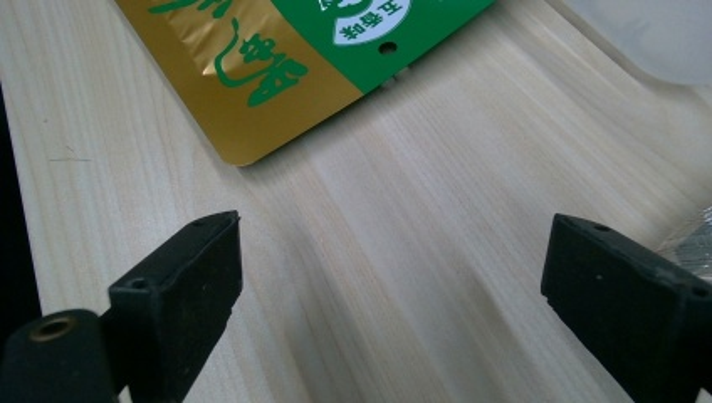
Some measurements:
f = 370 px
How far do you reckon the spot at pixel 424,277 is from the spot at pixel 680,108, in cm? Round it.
approximately 13 cm

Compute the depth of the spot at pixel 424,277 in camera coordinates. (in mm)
approximately 125 mm

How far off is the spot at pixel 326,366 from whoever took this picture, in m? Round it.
approximately 0.11 m

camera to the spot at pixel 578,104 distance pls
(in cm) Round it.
approximately 15 cm

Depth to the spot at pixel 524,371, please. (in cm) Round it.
approximately 11 cm

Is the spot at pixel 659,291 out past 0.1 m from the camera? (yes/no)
no

